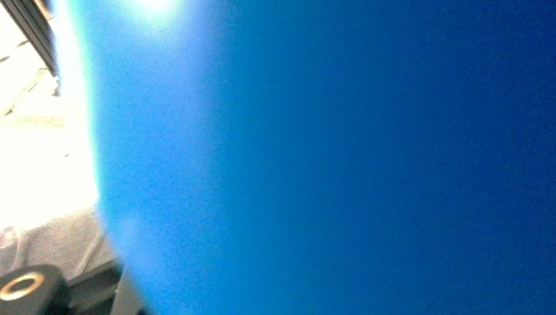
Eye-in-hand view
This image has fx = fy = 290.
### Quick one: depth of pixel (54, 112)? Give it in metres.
1.358 metres

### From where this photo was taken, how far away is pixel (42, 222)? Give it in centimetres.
37.8 centimetres

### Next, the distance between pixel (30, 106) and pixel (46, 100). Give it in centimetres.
7.1 centimetres

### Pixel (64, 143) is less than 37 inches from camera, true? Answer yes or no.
no

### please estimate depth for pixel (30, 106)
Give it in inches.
54.1 inches

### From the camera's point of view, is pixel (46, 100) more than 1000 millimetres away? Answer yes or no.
yes

